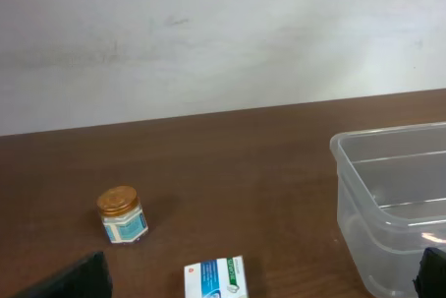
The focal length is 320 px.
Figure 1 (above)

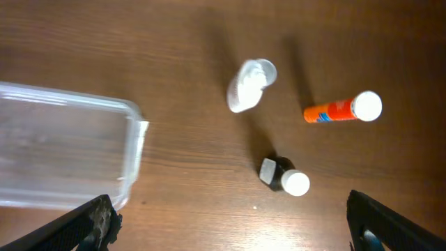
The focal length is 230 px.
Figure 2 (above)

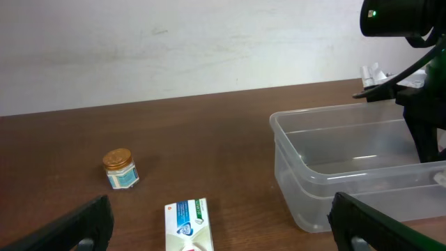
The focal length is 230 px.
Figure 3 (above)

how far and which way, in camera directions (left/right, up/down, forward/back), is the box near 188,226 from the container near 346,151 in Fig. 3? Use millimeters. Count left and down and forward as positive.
[225, 72, -95]
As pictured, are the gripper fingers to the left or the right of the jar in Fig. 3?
right
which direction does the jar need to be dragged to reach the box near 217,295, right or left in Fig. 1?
right
